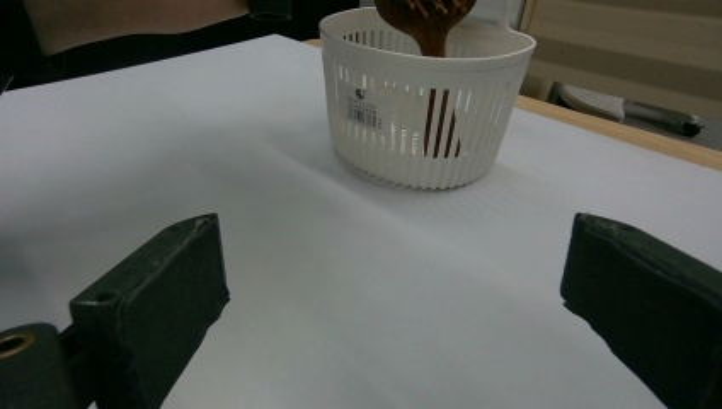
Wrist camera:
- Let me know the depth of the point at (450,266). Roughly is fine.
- Its depth is about 225 millimetres.
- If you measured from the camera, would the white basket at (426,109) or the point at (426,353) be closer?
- I'd say the point at (426,353).
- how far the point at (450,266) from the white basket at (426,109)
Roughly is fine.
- 101 millimetres
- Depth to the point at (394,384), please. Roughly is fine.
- The point at (394,384) sits about 167 millimetres away.
